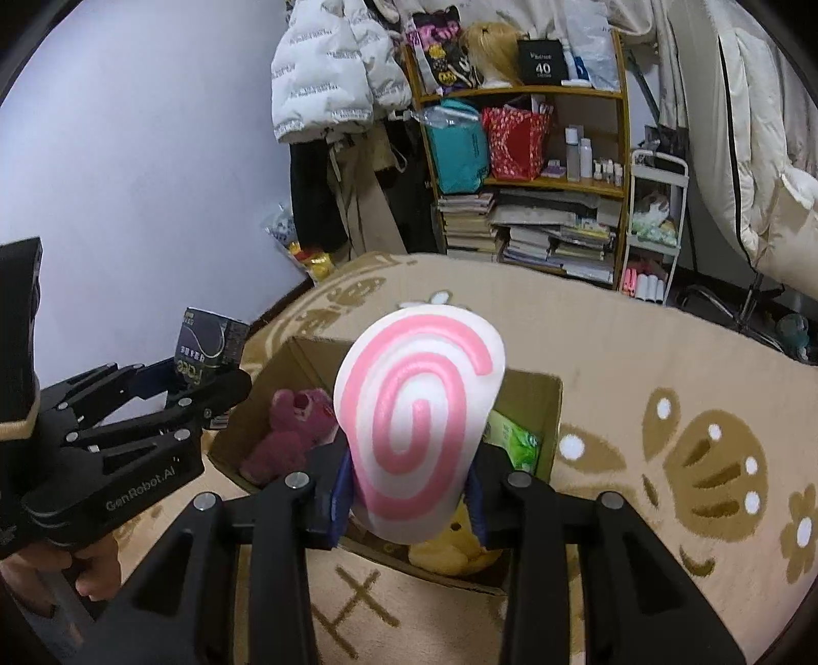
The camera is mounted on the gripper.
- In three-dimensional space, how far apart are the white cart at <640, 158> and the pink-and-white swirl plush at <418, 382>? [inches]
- I'd say 39.5 inches.
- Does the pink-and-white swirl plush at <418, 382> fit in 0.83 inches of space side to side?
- no
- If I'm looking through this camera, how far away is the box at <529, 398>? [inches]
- The box at <529, 398> sits about 8.5 inches away.
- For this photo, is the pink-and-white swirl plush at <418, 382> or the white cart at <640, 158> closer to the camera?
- the pink-and-white swirl plush
